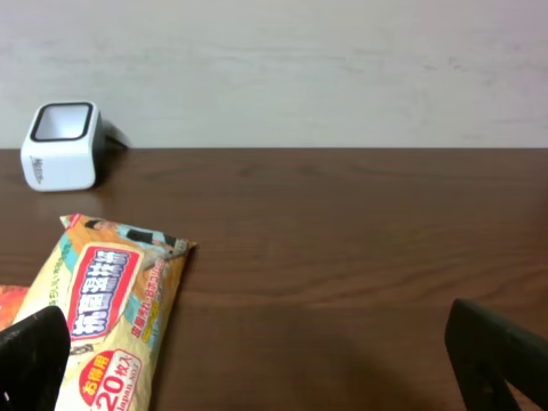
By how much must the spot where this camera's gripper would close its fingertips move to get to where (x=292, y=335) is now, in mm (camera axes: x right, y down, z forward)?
(20, 66, 194)

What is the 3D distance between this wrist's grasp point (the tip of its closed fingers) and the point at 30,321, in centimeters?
5.2

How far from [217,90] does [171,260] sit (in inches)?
12.89

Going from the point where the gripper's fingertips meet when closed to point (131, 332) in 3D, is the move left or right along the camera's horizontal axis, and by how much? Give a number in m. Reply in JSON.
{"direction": "left", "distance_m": 0.088}

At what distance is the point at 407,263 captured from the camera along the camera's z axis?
1.207 ft

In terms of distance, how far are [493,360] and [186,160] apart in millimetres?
517

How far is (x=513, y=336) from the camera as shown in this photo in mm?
75

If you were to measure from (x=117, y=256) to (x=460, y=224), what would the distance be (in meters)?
0.363

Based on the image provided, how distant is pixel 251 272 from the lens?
13.73 inches

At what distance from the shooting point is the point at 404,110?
0.594 metres

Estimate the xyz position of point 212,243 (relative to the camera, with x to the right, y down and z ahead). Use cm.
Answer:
(-6.4, 4.0, 38.5)

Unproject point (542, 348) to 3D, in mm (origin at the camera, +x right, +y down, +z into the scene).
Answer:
(48, 26, 70)

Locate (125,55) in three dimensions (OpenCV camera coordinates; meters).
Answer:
(-0.217, -0.218, 0.523)

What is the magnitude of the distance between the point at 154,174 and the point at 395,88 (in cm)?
38.4

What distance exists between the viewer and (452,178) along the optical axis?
525 mm

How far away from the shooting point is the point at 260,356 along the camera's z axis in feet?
0.889

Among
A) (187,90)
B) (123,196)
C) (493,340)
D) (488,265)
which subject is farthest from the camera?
(187,90)

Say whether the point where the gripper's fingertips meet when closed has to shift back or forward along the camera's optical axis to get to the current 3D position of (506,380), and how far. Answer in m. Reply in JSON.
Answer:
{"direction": "back", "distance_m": 0.018}

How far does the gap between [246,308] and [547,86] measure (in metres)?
0.591

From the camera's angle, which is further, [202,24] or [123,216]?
[202,24]

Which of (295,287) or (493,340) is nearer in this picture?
(493,340)

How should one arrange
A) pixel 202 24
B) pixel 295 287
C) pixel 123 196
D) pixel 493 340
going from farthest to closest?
pixel 202 24, pixel 123 196, pixel 295 287, pixel 493 340

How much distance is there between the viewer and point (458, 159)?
1.895 ft

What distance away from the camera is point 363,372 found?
26.3cm

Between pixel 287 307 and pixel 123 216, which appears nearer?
pixel 287 307

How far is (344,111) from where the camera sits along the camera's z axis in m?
0.589

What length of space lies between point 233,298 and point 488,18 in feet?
1.731
